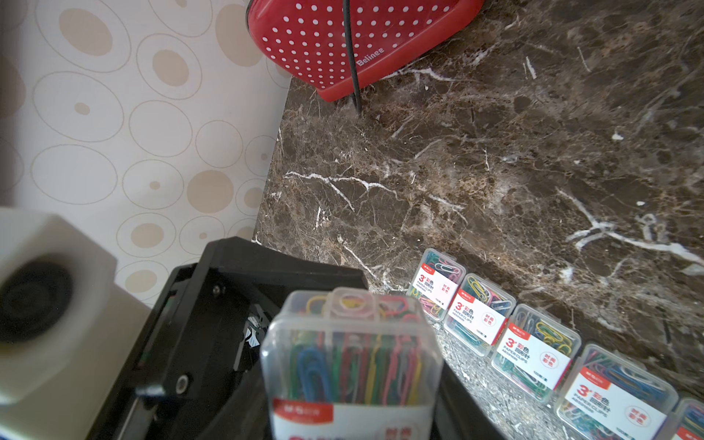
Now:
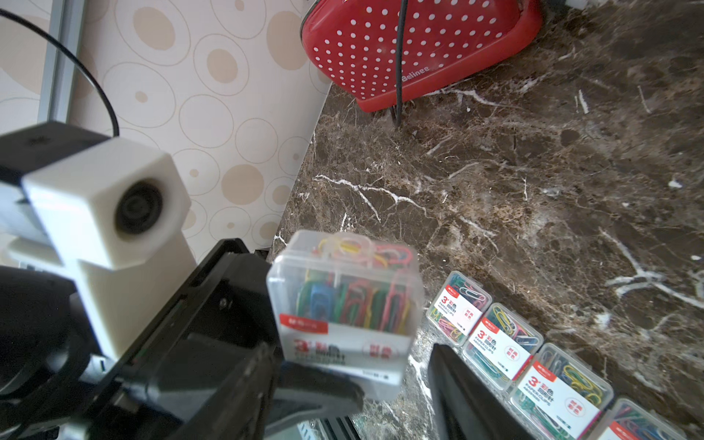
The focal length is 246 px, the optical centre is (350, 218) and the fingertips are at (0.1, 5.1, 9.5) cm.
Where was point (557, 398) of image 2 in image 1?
[533, 354]
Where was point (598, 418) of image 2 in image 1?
[570, 366]
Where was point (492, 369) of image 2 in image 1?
[472, 337]
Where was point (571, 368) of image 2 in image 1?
[542, 324]
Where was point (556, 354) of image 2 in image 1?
[529, 313]
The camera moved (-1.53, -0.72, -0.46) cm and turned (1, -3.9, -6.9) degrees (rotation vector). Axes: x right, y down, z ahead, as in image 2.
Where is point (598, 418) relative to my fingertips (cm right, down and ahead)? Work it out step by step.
Same point in image 1: (570, 366)
Lens distortion: small, but non-square pixels can throw off triangulation
Estimated depth ~ 20.3 cm
Right of the camera ~ 20.5 cm
Down from the camera ~ 15.5 cm
From the fingertips = (right, down, depth) - fingertips = (20.5, 15.5, 20.3) - (0.1, 5.1, 9.5) = (20.4, 10.4, 10.8) cm
Is that point where the fingertips would close? no
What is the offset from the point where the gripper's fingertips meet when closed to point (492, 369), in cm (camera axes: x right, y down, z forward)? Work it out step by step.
Same point in image 1: (472, 337)
Lens distortion: small, but non-square pixels can throw off triangulation
Estimated depth ~ 25.8 cm
Right of the camera ~ 14.9 cm
Down from the camera ~ 14.8 cm
From the fingertips = (right, down, depth) - fingertips = (14.9, 14.8, 25.8) - (0.1, 5.1, 9.5) = (14.8, 9.7, 16.3) cm
Is that point where the fingertips would close? no
